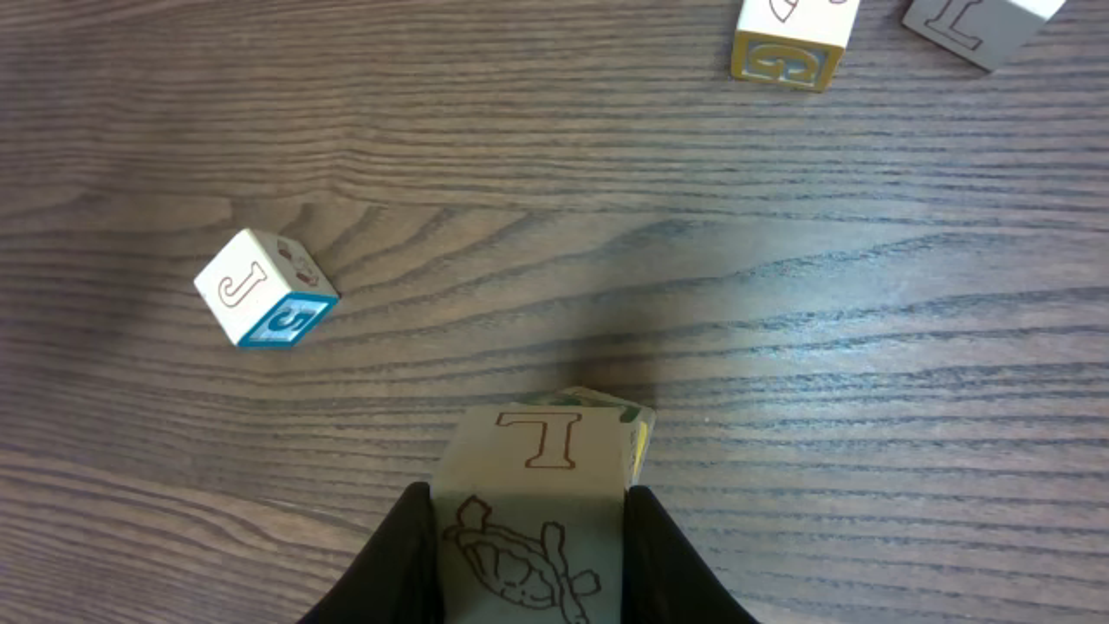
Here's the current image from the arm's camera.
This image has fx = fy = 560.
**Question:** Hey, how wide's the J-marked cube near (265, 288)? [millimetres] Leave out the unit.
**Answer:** 41

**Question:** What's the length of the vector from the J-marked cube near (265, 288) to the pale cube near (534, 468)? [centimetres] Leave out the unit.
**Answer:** 14.4

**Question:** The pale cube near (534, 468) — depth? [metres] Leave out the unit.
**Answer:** 0.087

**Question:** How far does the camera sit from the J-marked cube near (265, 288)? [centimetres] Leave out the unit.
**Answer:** 19.0

